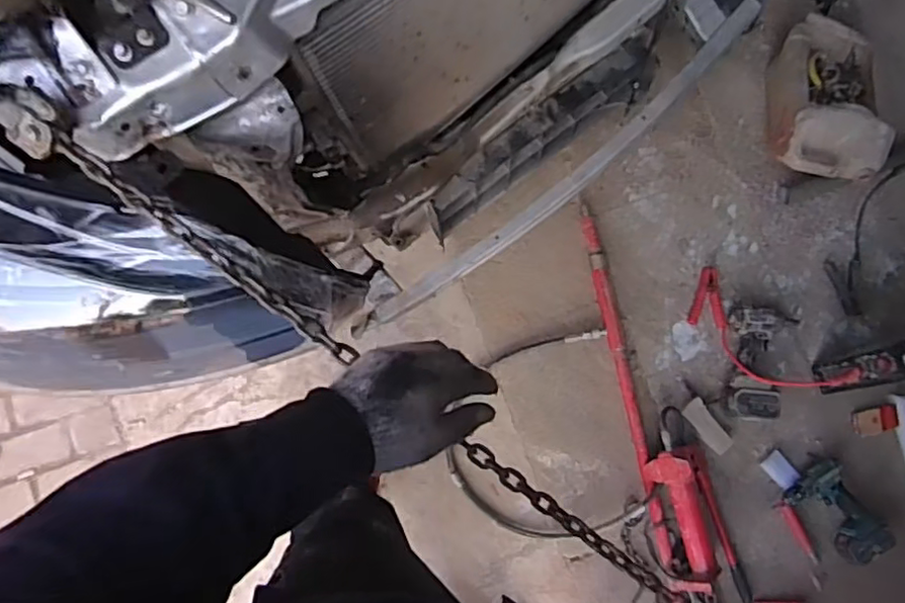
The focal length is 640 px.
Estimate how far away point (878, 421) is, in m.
1.51
